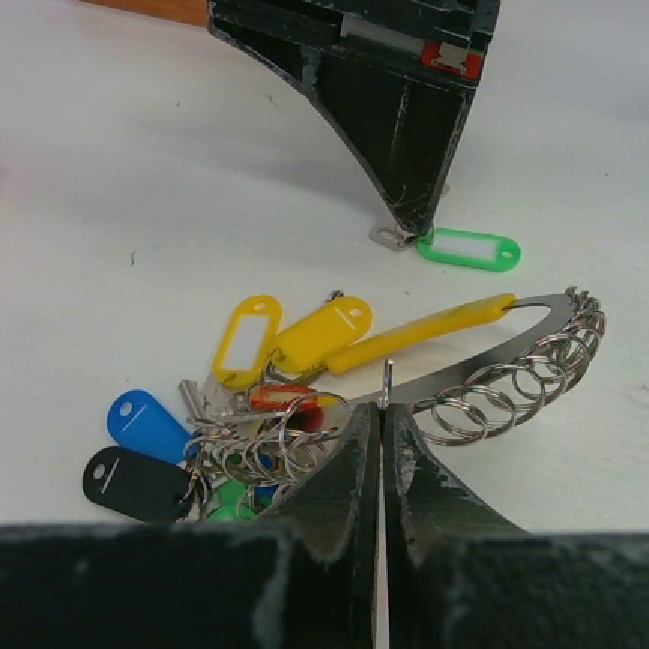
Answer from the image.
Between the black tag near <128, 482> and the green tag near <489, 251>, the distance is 18.0 cm.
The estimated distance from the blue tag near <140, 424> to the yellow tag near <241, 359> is 4.7 cm.
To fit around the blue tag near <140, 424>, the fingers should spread 2.0 cm.
